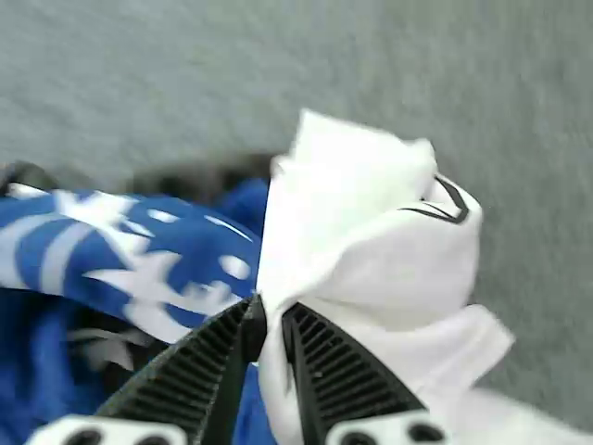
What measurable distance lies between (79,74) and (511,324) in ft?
0.996

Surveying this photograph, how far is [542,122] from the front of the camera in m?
0.262

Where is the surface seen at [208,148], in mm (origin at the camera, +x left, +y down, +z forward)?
(47, -43, 257)

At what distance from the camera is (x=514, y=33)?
0.261m

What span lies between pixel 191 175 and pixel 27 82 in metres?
0.121

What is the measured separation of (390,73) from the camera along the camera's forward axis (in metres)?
0.260

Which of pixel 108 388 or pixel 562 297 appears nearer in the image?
pixel 108 388

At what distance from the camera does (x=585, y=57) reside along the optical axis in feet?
0.862

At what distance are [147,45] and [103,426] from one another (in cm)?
23.8

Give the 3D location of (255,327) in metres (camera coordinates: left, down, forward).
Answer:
(0.009, 0.030, 0.117)

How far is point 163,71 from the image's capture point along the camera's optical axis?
257 mm

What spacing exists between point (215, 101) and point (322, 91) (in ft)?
0.217

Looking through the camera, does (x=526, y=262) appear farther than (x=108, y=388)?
Yes

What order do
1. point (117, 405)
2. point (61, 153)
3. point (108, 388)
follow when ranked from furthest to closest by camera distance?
point (61, 153) > point (108, 388) > point (117, 405)

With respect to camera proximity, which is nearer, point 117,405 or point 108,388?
point 117,405

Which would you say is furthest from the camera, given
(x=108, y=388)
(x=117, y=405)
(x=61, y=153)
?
(x=61, y=153)

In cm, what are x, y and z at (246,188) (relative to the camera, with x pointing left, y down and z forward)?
(2.2, -1.7, 23.2)

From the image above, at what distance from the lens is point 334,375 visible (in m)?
0.093

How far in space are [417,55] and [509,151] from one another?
8.2 cm

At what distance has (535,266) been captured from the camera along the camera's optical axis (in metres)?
0.260

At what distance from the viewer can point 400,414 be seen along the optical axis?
0.081 metres

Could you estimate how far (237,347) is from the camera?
0.353 ft

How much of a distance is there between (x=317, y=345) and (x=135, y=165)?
7.59 inches
